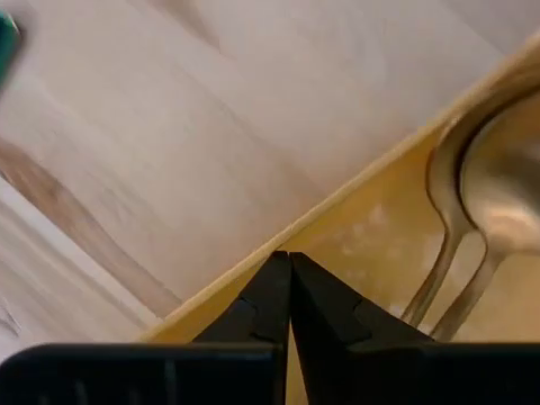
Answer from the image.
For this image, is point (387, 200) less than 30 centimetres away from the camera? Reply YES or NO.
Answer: YES
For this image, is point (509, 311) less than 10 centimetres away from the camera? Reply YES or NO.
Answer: NO
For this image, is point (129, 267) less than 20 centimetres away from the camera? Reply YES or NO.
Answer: YES
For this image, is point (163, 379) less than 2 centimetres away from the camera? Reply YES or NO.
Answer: NO
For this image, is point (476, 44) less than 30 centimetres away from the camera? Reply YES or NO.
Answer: YES
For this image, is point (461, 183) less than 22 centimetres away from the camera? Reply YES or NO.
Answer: YES
